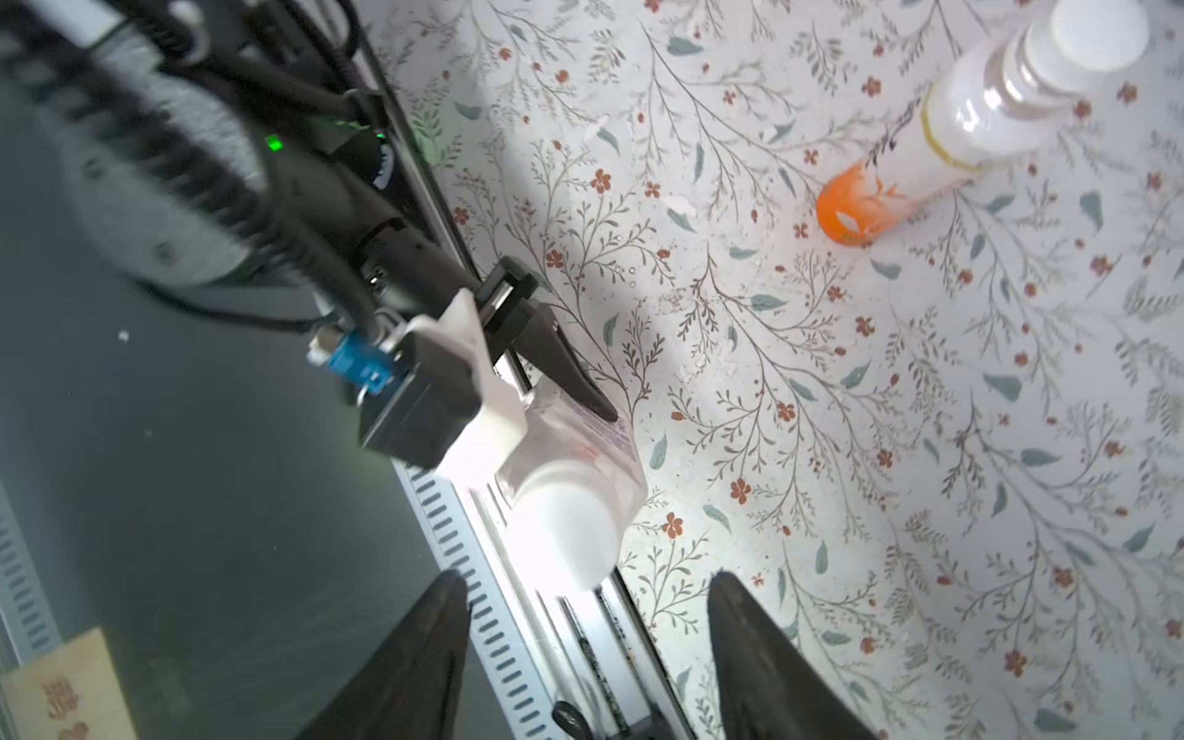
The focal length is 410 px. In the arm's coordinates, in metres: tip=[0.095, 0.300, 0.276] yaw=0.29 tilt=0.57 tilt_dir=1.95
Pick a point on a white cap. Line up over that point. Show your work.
White cap: at (581, 550)
Going straight down, the gripper lands at: (599, 512)
Error right in the picture ≈ -0.007 m
Error up in the picture ≈ -0.014 m
Picture right, in the arm's axes = (cos(yaw), sin(yaw)) = (cos(0.29), sin(0.29)) = (0.958, 0.286)
Picture up, in the arm's axes = (-sin(yaw), cos(yaw)) = (-0.286, 0.958)
Move = error right × picture right + error up × picture up = -0.007 × (0.958, 0.286) + (-0.014) × (-0.286, 0.958) = (-0.003, -0.015) m
New position = tip + move = (0.095, 0.300) + (-0.003, -0.015) = (0.092, 0.285) m
Length of the move = √((-0.003)² + (-0.015)²) = 0.015 m
Lined up before moving (within 0.02 m)? 0.015 < 0.02, so yes
